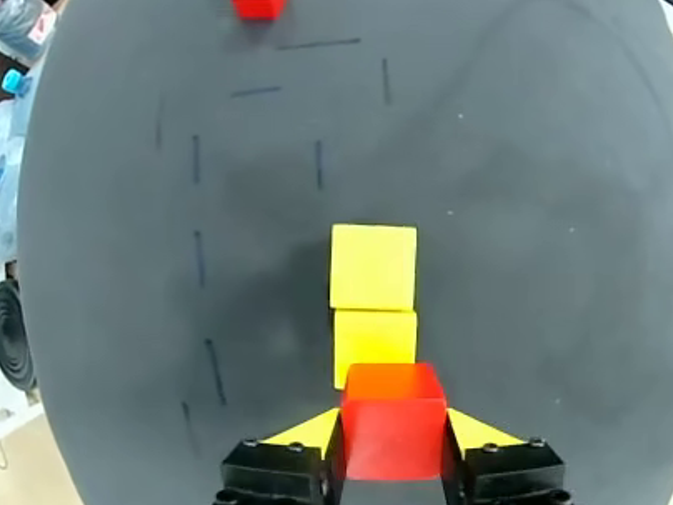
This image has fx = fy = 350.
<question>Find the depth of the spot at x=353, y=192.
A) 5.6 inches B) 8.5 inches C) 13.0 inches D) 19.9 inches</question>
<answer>B</answer>
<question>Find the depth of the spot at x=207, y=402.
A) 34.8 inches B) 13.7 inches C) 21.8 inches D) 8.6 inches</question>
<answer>D</answer>
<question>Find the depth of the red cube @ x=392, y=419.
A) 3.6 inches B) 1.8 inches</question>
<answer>A</answer>
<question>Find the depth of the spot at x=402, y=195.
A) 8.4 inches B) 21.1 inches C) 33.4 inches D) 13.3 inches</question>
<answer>A</answer>
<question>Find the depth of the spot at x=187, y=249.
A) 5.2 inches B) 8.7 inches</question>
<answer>B</answer>
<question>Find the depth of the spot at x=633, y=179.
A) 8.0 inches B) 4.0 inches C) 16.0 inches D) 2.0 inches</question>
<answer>A</answer>
